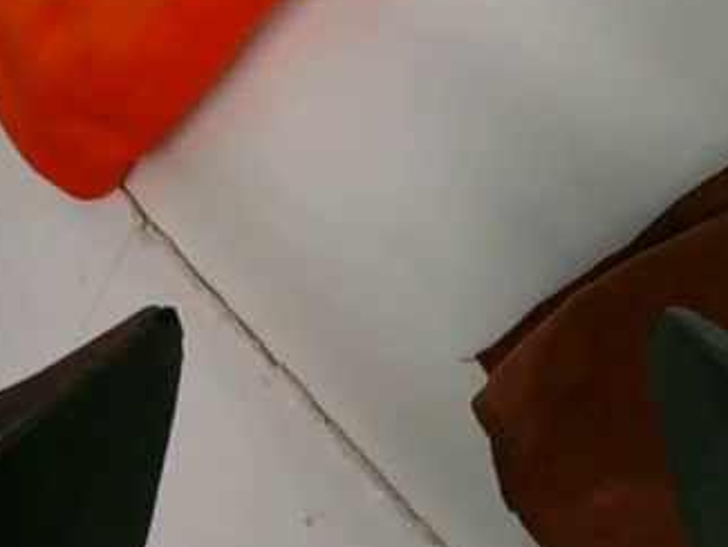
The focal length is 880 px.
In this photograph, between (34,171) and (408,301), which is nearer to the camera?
(408,301)

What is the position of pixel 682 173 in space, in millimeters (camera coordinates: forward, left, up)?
(295, -110, 34)

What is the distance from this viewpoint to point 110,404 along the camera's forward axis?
0.392 ft

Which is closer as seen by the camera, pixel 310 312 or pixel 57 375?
pixel 57 375

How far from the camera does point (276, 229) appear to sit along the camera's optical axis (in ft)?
1.321

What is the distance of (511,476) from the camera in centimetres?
30.6

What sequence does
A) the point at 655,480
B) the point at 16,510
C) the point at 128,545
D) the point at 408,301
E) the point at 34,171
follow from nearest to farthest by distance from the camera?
the point at 16,510
the point at 128,545
the point at 655,480
the point at 408,301
the point at 34,171

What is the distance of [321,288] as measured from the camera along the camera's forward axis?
0.393 m

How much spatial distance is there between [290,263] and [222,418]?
0.282 ft

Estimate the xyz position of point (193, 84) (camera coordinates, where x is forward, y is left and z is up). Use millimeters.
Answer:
(385, 74, 83)

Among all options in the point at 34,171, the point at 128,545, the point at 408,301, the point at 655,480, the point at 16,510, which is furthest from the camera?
the point at 34,171

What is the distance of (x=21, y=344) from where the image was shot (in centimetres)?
51.4

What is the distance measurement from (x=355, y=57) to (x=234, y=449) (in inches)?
7.63

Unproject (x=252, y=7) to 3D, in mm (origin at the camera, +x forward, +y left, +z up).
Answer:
(356, 46, 108)

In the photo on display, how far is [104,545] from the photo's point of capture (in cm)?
11.8

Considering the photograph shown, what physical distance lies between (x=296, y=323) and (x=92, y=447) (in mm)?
290

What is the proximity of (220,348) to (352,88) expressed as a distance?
0.465ft

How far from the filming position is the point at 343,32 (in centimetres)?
36.5

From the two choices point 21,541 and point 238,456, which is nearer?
point 21,541

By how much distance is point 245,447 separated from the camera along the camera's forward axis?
0.427 meters

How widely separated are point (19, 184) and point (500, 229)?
0.292 metres

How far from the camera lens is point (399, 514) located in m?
0.382

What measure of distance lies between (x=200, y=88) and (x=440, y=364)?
0.159 metres
